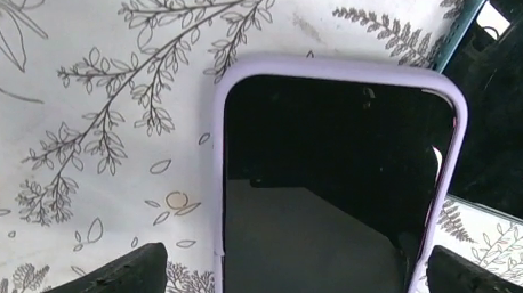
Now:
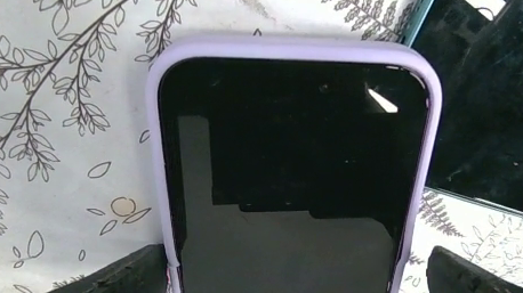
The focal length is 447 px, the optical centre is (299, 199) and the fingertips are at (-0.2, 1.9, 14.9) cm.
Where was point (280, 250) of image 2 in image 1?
[315, 244]
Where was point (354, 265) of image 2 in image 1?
[379, 260]
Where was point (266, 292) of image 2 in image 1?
[298, 282]
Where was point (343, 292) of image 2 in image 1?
[366, 285]
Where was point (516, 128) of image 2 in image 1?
out of view
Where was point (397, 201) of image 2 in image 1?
[421, 206]
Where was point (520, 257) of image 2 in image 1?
out of view
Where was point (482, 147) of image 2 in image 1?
[496, 162]
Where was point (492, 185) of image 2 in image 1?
[503, 196]
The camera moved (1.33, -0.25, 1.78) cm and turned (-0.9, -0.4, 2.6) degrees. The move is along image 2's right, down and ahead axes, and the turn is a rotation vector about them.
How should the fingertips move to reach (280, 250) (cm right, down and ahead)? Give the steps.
In image 1: (315, 244)
Lens distortion: small
Without the rotation = (315, 244) rotated by (0.9, 0.4, -2.6) degrees = (320, 236)
Parallax in x = 320 − 280 = 40 px
Pixels from centre = 320 − 299 = 21 px
Depth = (focal length × move right − pixels from centre × move ahead) ÷ parallax = (447 × 1.33 − 21 × 1.78) ÷ 40 = (594.51 − 37.38) ÷ 40 = 557.13 ÷ 40 = 13.9 cm
Right of the camera = (x − centre x) × depth ÷ focal length = (280 − 299) × 13.9 ÷ 447 = -0.6 cm
Down from the camera = (y − centre y) × depth ÷ focal length = (250 − 199) × 13.9 ÷ 447 = 1.6 cm
From the fingertips = (right, down, depth) − fingertips = (-0.6, 1.6, 13.9) − (-0.2, 1.9, 14.9) = (-0.4, -0.3, -1.0) cm
Is that point where the fingertips would close? yes
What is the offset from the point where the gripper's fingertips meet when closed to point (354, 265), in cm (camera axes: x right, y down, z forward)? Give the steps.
In image 1: (379, 260)
Lens distortion: small
Without the rotation = (379, 260) rotated by (0.9, 0.4, -2.6) degrees = (385, 249)
Parallax in x = 385 − 354 = 31 px
Pixels from centre = 385 − 299 = 86 px
Depth = (focal length × move right − pixels from centre × move ahead) ÷ parallax = (447 × 1.33 − 86 × 1.78) ÷ 31 = (594.51 − 153.08) ÷ 31 = 441.43 ÷ 31 = 14.2 cm
Right of the camera = (x − centre x) × depth ÷ focal length = (354 − 299) × 14.2 ÷ 447 = 1.7 cm
Down from the camera = (y − centre y) × depth ÷ focal length = (265 − 199) × 14.2 ÷ 447 = 2.1 cm
From the fingertips = (right, down, depth) − fingertips = (1.7, 2.1, 14.2) − (-0.2, 1.9, 14.9) = (1.9, 0.2, -0.7) cm
Is that point where the fingertips would close? yes
